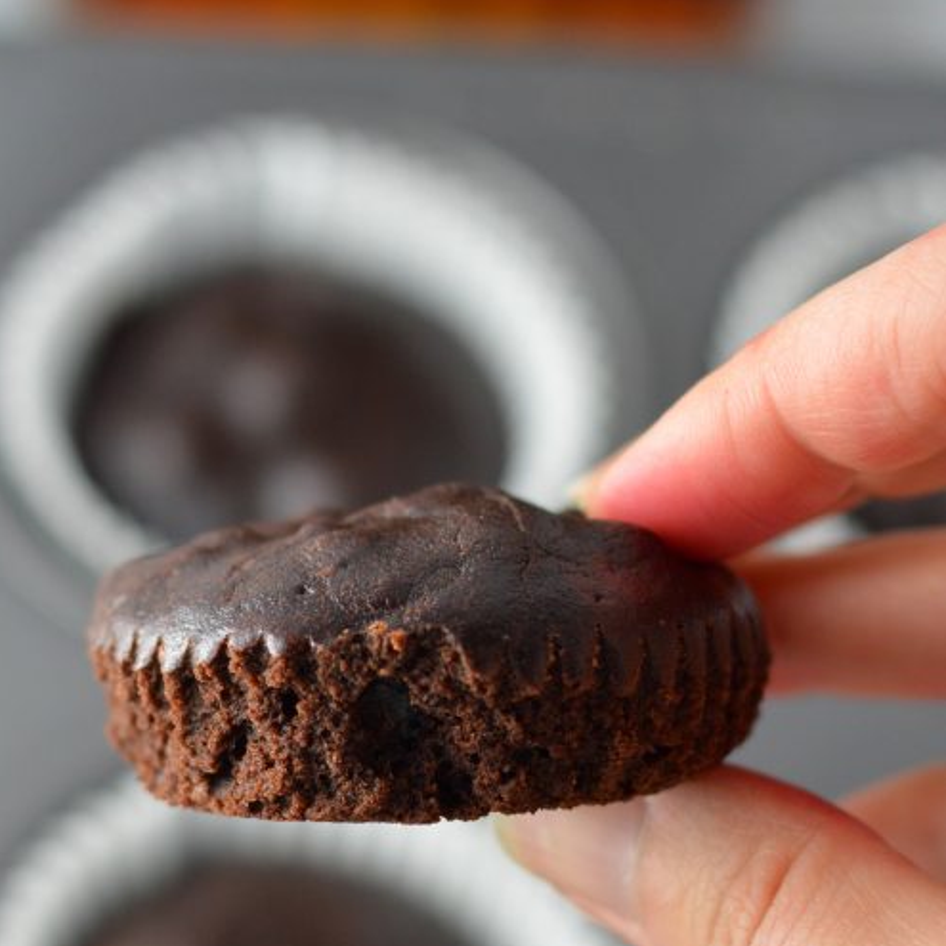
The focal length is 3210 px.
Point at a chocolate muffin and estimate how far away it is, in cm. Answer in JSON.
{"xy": [425, 662], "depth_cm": 24.4}
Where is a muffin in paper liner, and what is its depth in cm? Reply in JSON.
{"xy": [427, 878], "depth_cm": 35.6}
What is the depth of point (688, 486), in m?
0.268
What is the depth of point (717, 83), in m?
0.397
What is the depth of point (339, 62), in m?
0.395
